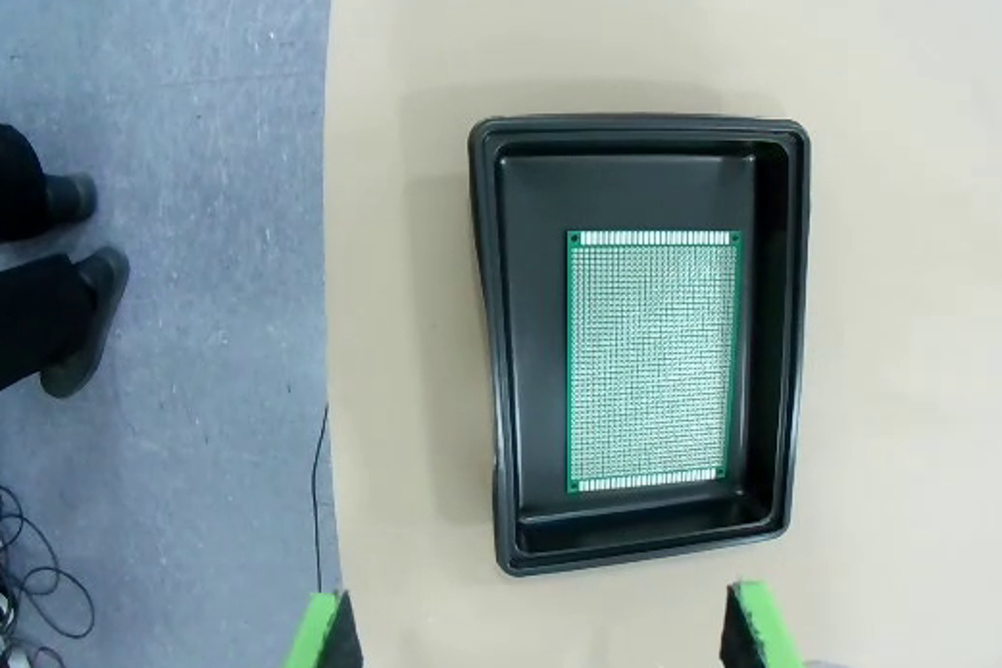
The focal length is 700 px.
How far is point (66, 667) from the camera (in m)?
1.20
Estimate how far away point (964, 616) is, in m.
0.41
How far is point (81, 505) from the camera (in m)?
1.11
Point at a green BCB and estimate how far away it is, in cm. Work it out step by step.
Location: (651, 359)
Edges: (654, 230), (654, 486)
Size in pixels = 486 - 230 = 256 px
Real size ~ 11.9 cm
Distance from the camera = focal length * real size / size in pixels = 700 * 11.9 / 256 = 32.5 cm
